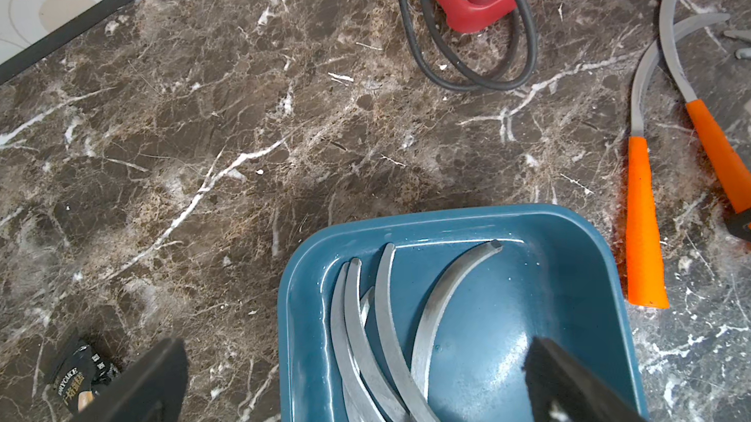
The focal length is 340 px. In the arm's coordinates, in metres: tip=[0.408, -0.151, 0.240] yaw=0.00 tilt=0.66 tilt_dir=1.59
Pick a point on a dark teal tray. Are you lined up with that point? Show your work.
Dark teal tray: at (544, 288)
Spot straight below the gripper: (361, 269)
Offset right in the picture: about 0.165 m
Offset up in the picture: about -0.016 m
Picture right, in the arm's axes = (cos(yaw), sin(yaw)) = (cos(0.00), sin(0.00)) = (1.000, 0.000)
Picture up, in the arm's axes = (-sin(yaw), cos(yaw)) = (0.000, 1.000)
Move = offset right * picture right + offset up * picture up = 0.165 * (1.000, 0.000) + (-0.016) * (0.000, 1.000) = (0.165, -0.016) m
Target = tip + move = (0.408, -0.151) + (0.165, -0.016) = (0.573, -0.167) m
Length of the move = sqrt(0.165^2 + (-0.016)^2) = 0.166 m
Lined up (within 0.02 m)? 0.166 >= 0.02, so no
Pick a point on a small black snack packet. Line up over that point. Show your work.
Small black snack packet: at (82, 373)
Spot straight below the gripper: (361, 269)
Offset right in the picture: about -0.232 m
Offset up in the picture: about -0.077 m
Picture right, in the arm's axes = (cos(yaw), sin(yaw)) = (cos(0.00), sin(0.00)) = (1.000, 0.000)
Picture up, in the arm's axes = (-sin(yaw), cos(yaw)) = (0.000, 1.000)
Move = offset right * picture right + offset up * picture up = -0.232 * (1.000, 0.000) + (-0.077) * (0.000, 1.000) = (-0.232, -0.077) m
Target = tip + move = (0.408, -0.151) + (-0.232, -0.077) = (0.176, -0.228) m
Length of the move = sqrt((-0.232)^2 + (-0.077)^2) = 0.244 m
Lined up before moving (within 0.02 m)? 0.244 >= 0.02, so no
